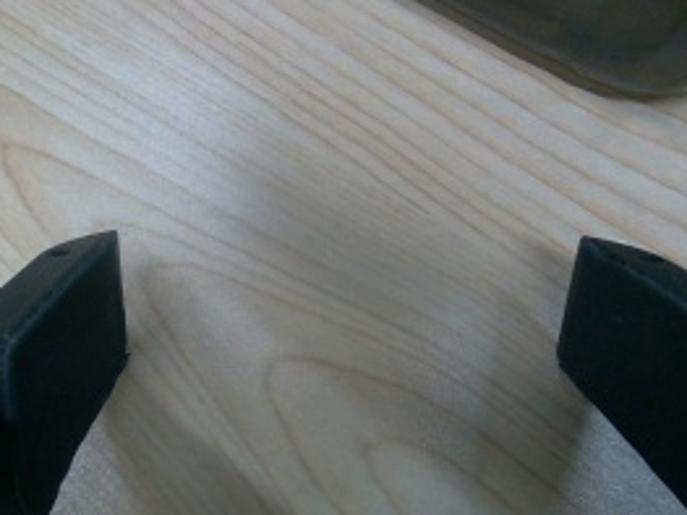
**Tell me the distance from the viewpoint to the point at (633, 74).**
0.130m

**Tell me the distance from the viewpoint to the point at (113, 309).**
0.082m

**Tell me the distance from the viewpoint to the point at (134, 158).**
0.117m

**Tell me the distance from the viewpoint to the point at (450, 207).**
0.118m

